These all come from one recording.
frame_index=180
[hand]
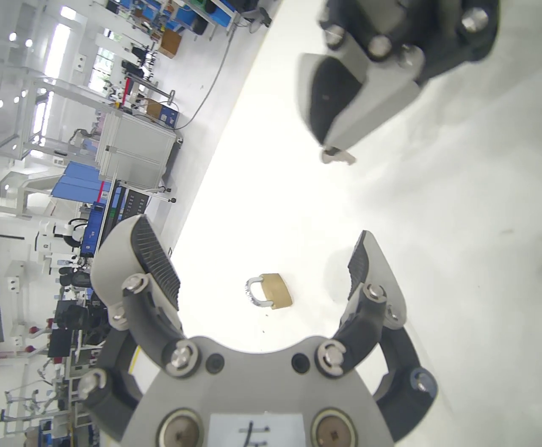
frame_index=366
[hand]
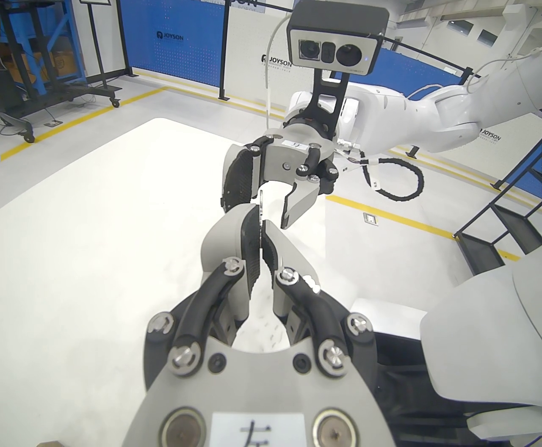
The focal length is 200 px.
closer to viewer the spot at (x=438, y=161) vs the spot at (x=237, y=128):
The spot at (x=237, y=128).
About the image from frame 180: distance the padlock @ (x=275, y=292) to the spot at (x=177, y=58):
561.1 cm.
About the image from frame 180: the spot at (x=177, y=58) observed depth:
411.4 cm.
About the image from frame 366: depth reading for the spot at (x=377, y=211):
190.2 cm.
